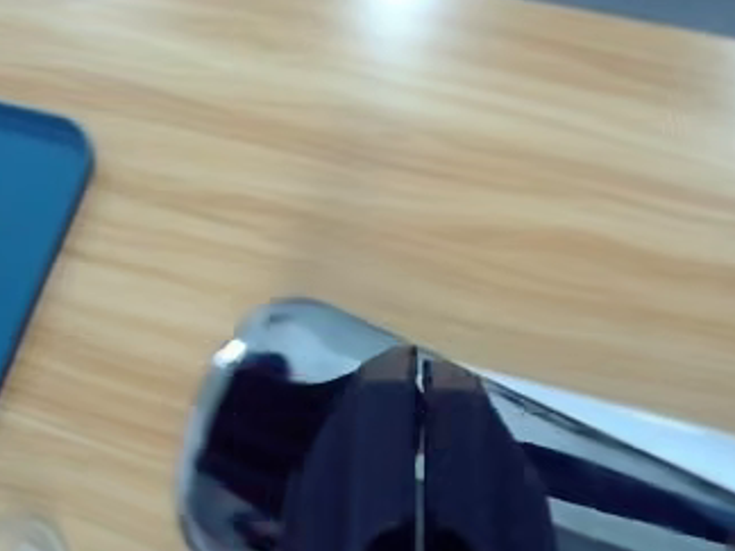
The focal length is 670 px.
### Under 30 cm from the camera, the spot at pixel (389, 125)?
[1] No [2] Yes
1

### Estimate the true distance between the spot at pixel (389, 125) and the spot at pixel (495, 227).
[1] 10.5 cm [2] 15.4 cm [3] 7.2 cm
1

### is the spot at pixel (71, 407) more distant from the lens than the spot at pixel (191, 130)
[1] No [2] Yes
1

### From this vantage point, how far off is the spot at pixel (695, 35)?
[1] 26.7 cm [2] 47.8 cm [3] 85.6 cm
2

### I need to know if the spot at pixel (697, 536) is closer than 9 cm to the camera.
[1] Yes [2] No
2

### Depth reading at the spot at pixel (495, 227)?
[1] 12.8 cm [2] 44.6 cm [3] 23.8 cm
2

### What distance separates the spot at pixel (268, 12) from the camera?
[1] 53.7 cm [2] 32.1 cm
1

### Please give distance of the spot at pixel (71, 407) from the spot at pixel (697, 536).
[1] 71.6 cm [2] 39.6 cm
2

